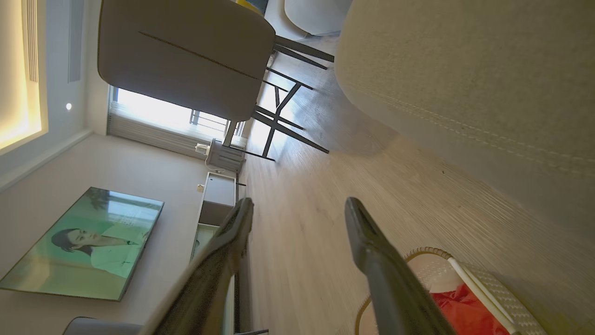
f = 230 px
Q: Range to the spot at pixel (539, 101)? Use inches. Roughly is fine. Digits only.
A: 5
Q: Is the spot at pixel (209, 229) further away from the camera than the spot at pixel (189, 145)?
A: No.
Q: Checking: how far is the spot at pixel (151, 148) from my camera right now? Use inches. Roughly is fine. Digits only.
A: 142
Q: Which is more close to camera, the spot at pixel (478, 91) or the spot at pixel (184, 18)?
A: spot at pixel (478, 91)
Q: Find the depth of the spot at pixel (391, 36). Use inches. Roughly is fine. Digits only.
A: 10
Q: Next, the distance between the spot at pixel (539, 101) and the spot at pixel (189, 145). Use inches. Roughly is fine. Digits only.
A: 161
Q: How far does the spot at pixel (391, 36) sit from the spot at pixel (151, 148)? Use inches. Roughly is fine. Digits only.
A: 163
